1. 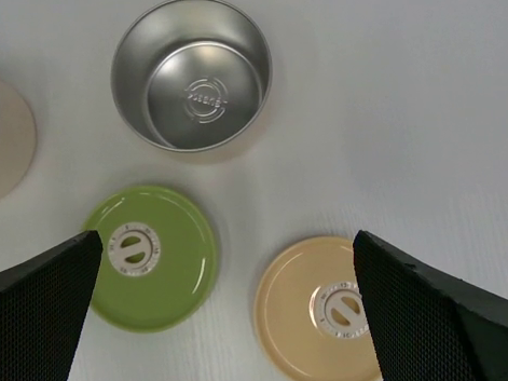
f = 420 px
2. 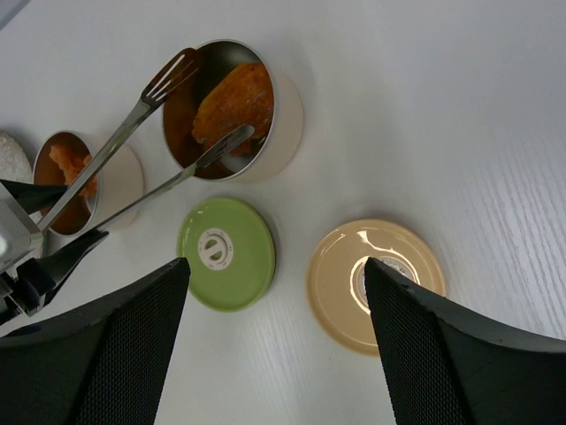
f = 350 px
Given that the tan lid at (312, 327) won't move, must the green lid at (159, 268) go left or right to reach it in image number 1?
right

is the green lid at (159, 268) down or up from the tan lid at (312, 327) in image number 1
up

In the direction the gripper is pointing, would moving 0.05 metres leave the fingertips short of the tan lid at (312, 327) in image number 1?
no

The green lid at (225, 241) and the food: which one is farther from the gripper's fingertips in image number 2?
green lid

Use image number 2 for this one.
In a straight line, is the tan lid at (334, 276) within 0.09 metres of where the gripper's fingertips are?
no

